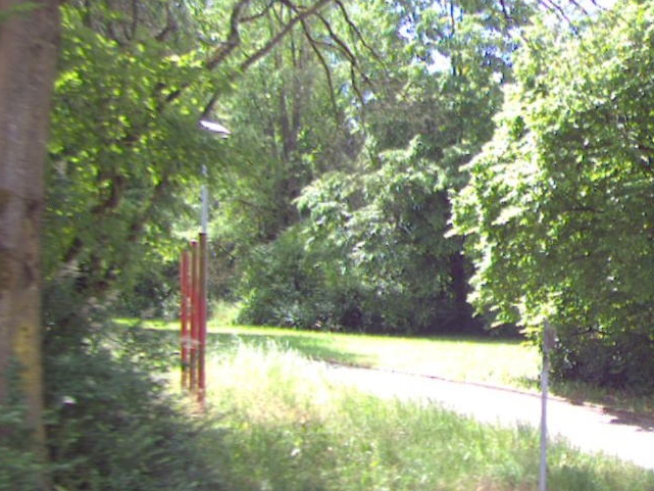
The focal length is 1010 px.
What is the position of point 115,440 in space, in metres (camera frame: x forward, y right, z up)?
(5.21, -1.02, -0.93)

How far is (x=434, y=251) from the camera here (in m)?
45.2

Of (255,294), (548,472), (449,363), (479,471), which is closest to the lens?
(548,472)

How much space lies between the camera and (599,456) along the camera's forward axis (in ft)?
27.5

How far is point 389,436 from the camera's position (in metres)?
8.30

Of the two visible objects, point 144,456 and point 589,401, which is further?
point 589,401

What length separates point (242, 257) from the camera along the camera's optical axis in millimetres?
48547

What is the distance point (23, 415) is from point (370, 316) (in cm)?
3966

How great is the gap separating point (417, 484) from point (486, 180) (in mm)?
9836

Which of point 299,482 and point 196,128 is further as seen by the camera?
point 196,128

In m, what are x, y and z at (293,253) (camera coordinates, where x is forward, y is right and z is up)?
(50.72, -1.48, -0.40)

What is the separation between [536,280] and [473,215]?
1.78m

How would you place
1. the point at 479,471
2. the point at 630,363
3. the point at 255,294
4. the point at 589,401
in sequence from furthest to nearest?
1. the point at 255,294
2. the point at 630,363
3. the point at 589,401
4. the point at 479,471

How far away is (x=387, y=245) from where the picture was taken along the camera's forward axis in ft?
131

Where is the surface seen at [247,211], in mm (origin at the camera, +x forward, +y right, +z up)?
(51317, -3634, 1500)

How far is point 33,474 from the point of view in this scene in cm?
502

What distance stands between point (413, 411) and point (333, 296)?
36963 mm

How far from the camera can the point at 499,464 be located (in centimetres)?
748

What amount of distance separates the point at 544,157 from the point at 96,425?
29.9 feet

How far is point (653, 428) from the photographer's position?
38.0 feet

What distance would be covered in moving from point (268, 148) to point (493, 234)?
10115mm

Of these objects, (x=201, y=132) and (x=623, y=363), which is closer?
(x=201, y=132)

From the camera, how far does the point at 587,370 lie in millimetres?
16701
